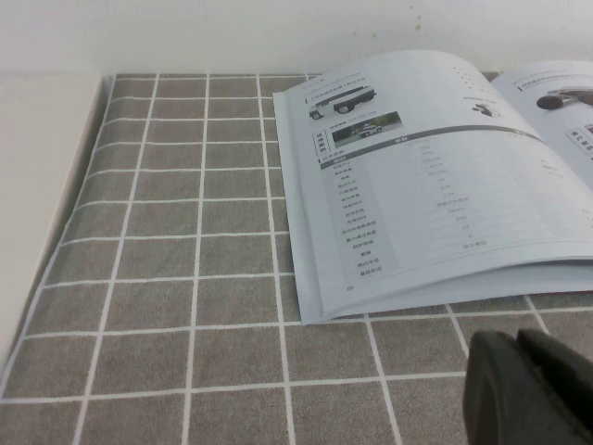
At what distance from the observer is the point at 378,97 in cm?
48.0

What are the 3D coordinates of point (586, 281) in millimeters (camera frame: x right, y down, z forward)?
(171, 30, 330)

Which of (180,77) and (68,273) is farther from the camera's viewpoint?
(180,77)

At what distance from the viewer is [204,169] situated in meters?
0.441

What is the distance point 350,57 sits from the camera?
569mm

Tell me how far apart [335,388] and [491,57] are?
0.429m

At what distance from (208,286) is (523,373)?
268mm

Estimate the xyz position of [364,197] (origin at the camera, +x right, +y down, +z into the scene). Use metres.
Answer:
(0.050, -0.023, 0.390)

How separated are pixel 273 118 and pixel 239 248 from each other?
0.176 m

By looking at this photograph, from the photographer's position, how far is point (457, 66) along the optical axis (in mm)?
511

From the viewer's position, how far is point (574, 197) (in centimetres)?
36.3

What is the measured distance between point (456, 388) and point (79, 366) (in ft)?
0.646

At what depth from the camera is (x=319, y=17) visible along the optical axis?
537 mm

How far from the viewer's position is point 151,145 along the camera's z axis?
46.7cm

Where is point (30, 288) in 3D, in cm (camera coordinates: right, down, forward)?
(-15.9, 3.6, 34.2)

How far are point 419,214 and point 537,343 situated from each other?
266 mm

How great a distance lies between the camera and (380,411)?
0.278 meters

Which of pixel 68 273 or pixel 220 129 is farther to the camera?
pixel 220 129

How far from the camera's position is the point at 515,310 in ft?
1.075

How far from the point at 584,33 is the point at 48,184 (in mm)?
521

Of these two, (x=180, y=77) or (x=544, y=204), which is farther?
(x=180, y=77)
